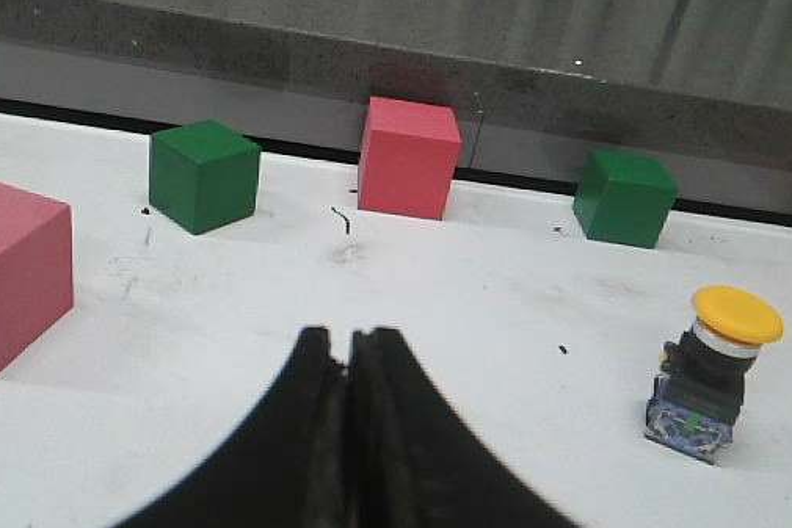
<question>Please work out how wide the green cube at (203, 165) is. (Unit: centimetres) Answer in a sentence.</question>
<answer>The real width of the green cube at (203, 165) is roughly 6.5 cm.</answer>
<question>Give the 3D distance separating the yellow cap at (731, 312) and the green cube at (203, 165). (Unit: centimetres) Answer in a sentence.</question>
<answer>A straight line from the yellow cap at (731, 312) to the green cube at (203, 165) would be 28.1 cm long.</answer>
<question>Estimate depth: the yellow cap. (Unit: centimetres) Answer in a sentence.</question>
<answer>In this image, the depth of the yellow cap is roughly 33.8 cm.</answer>
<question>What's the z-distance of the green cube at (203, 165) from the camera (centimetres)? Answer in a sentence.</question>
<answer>Measured from the camera, the green cube at (203, 165) is 44.1 cm away.</answer>
